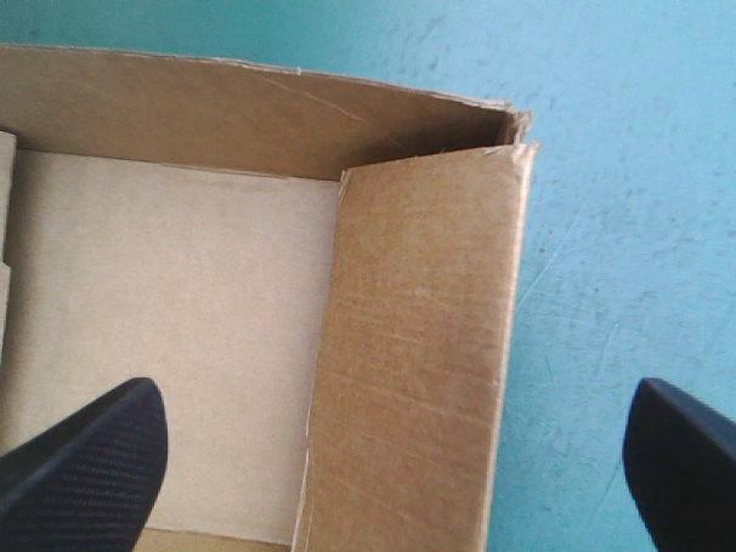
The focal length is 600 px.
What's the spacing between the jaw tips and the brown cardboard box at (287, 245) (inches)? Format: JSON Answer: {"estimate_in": 7.1}
